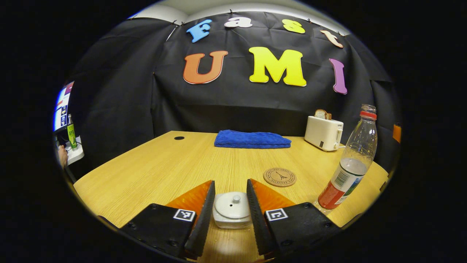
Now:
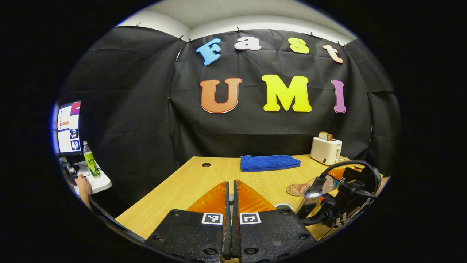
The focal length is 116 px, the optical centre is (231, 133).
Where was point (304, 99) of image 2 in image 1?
[297, 72]
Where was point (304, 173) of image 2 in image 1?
[294, 157]
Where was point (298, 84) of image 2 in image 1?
[291, 57]
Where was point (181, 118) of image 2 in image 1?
[163, 93]
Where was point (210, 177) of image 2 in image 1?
[176, 150]
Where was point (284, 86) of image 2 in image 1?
[274, 58]
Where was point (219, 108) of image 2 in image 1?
[201, 79]
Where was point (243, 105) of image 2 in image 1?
[227, 76]
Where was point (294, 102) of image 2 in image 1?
[286, 74]
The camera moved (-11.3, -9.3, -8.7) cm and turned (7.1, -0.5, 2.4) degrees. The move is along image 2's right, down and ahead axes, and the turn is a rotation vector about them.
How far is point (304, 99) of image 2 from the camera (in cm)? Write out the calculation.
Same point in image 1: (297, 72)
Lens distortion: too large to triangulate
Depth ≈ 64.6 cm
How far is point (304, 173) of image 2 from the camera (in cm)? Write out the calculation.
Same point in image 1: (294, 157)
Lens distortion: too large to triangulate
Depth ≈ 46.2 cm
